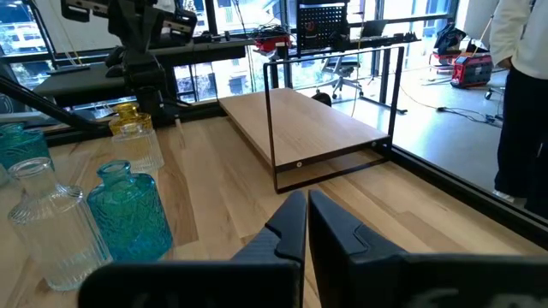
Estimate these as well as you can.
In this image, the teal vase seen at (124, 202) sits on the gripper's left.
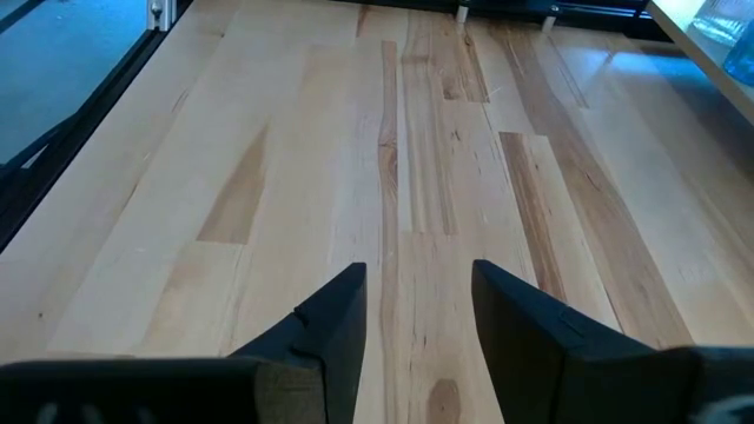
In this image, the blue vase seen at (734, 64) sits on the gripper's right.
